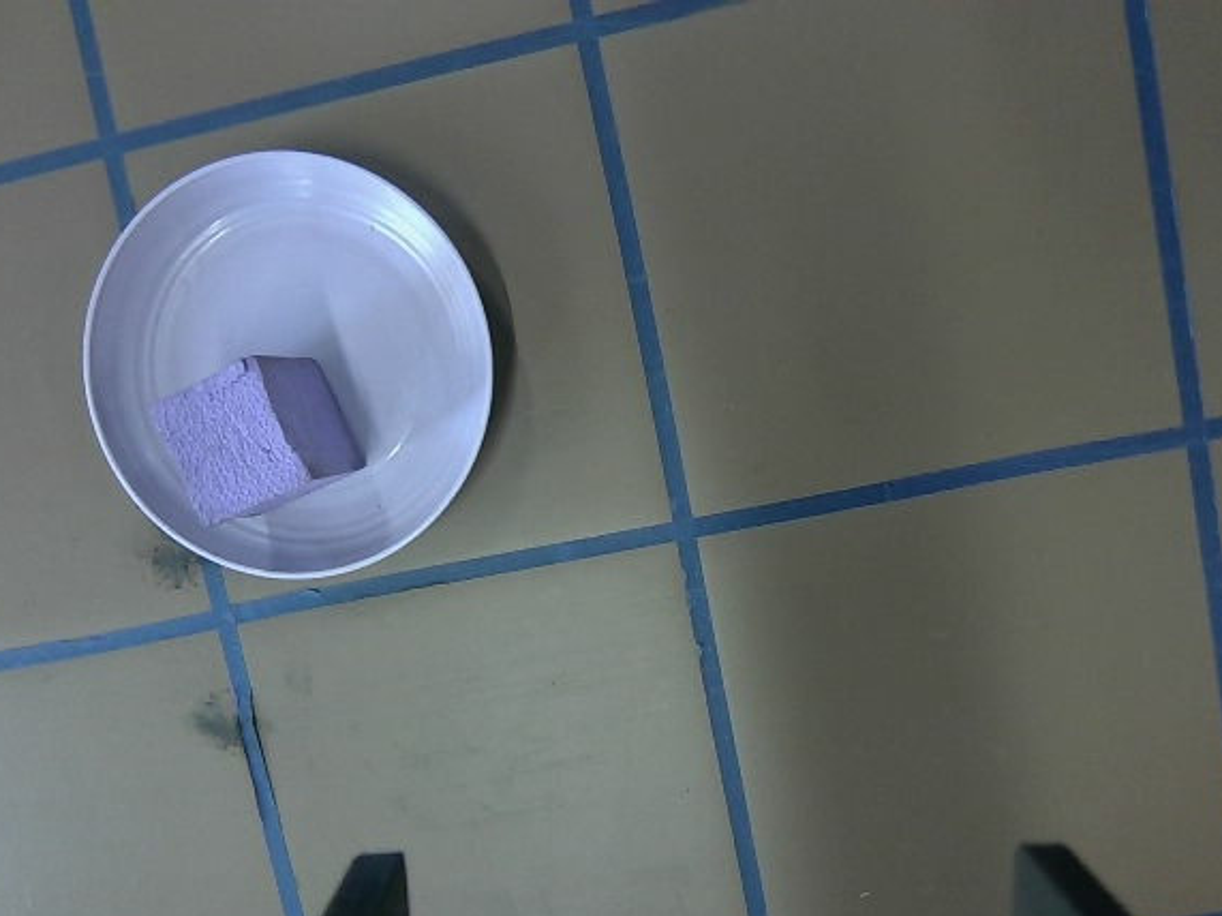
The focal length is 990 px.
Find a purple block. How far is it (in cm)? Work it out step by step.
Location: (257, 433)
Edges: (180, 470), (333, 398)
Apparent size = sqrt((333 - 180)^2 + (470 - 398)^2) = 169 px
Real size ≈ 7.6 cm
Distance from the camera = focal length * real size / apparent size = 990 * 7.6 / 169 = 44.5 cm
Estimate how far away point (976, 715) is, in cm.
47.9
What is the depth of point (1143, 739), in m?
0.47
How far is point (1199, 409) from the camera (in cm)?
45.5
